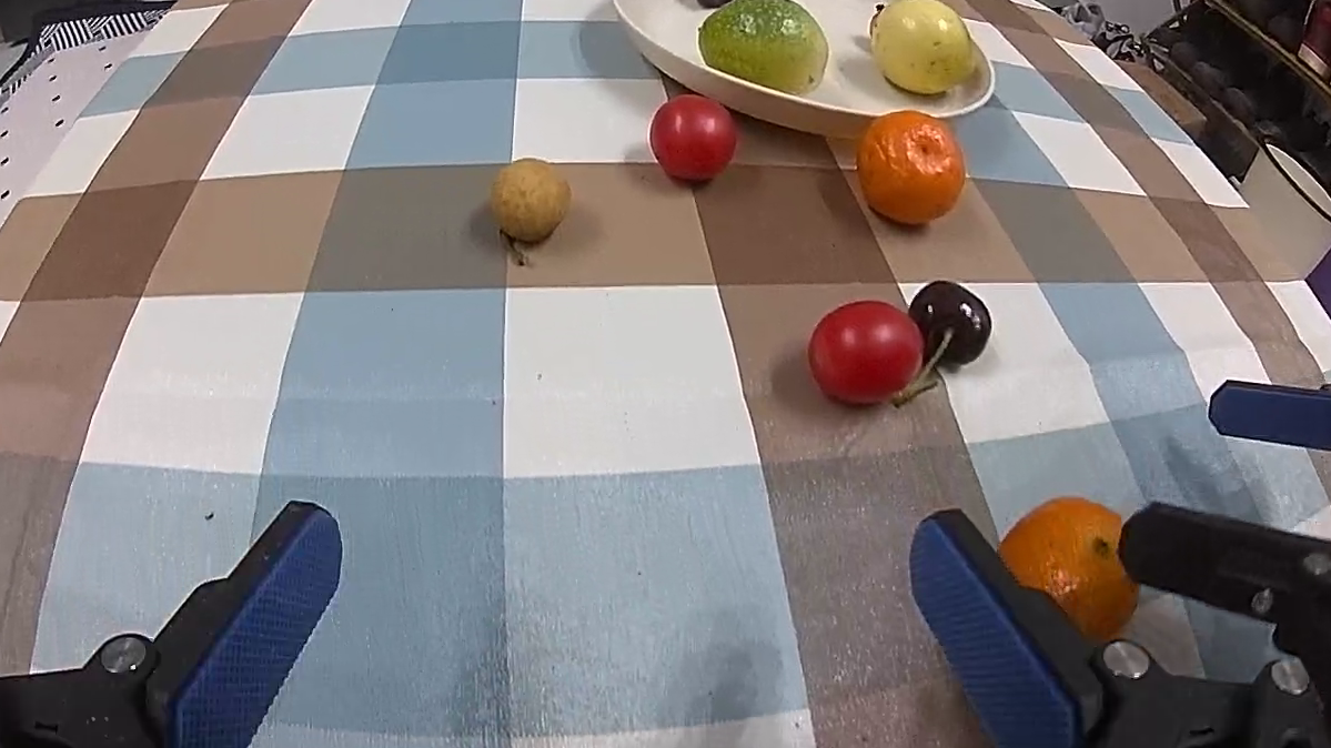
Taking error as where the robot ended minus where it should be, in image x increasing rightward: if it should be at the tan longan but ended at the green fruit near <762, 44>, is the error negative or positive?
positive
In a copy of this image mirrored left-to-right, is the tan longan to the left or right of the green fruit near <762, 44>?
right
